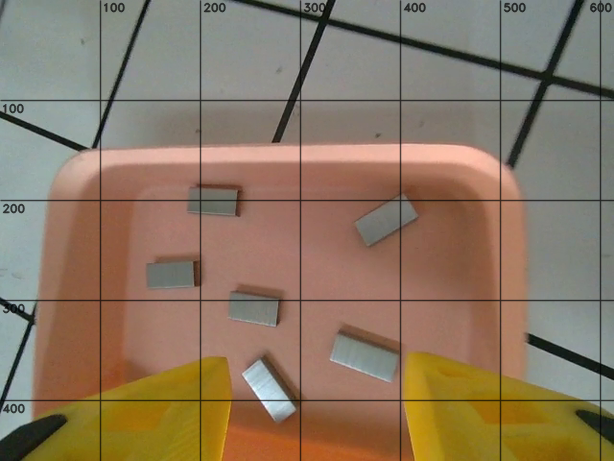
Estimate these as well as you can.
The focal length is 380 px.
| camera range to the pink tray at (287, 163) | 0.145 m |
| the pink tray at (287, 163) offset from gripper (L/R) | left: 0.009 m |
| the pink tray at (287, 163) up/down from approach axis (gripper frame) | up: 0.032 m |
